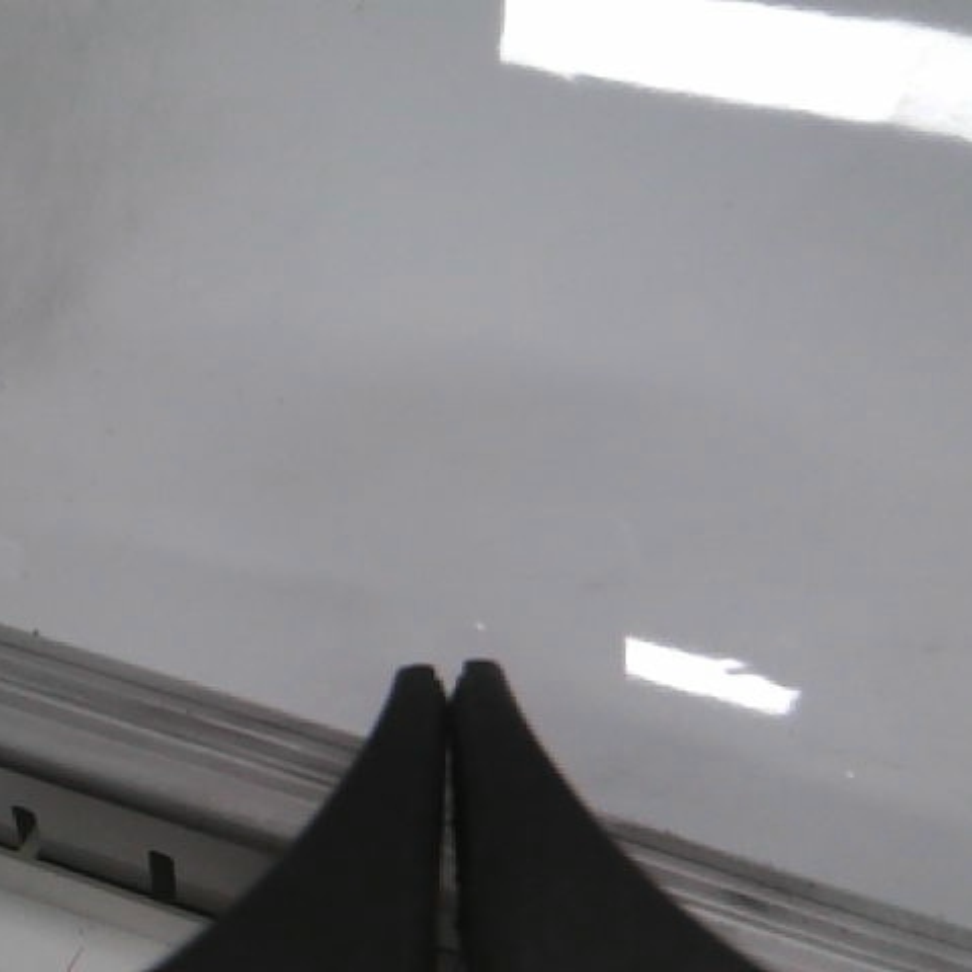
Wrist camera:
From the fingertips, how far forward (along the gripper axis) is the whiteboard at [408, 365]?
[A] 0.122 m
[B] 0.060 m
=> [B]
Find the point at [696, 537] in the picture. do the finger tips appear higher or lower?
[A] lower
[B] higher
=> [A]
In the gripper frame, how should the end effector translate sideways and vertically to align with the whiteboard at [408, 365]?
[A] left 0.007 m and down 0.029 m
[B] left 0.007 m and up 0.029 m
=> [B]
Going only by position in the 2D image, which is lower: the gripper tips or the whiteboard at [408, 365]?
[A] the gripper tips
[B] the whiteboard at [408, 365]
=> [A]
